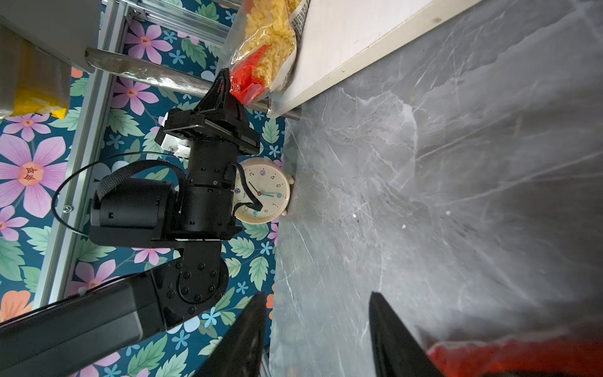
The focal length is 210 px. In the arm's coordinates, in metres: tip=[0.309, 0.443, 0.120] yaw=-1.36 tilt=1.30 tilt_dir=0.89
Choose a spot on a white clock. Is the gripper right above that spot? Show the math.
White clock: at (268, 182)
Where the gripper would land: (461, 292)
Offset right in the image: about -0.296 m
Offset up in the image: about 0.167 m
Image right, in the arm's axes = (cos(yaw), sin(yaw)) = (cos(-1.36), sin(-1.36)) = (0.209, -0.978)
Image up, in the arm's axes = (-sin(yaw), cos(yaw)) = (0.978, 0.209)
Move = offset right * image right + offset up * image up = -0.296 * (0.209, -0.978) + 0.167 * (0.978, 0.209) = (0.101, 0.324) m
Target = tip + move = (0.309, 0.443) + (0.101, 0.324) = (0.410, 0.767) m
Distance to move = sqrt(0.101^2 + 0.324^2) = 0.339 m
Lined up (within 0.02 m)? 0.339 >= 0.02, so no
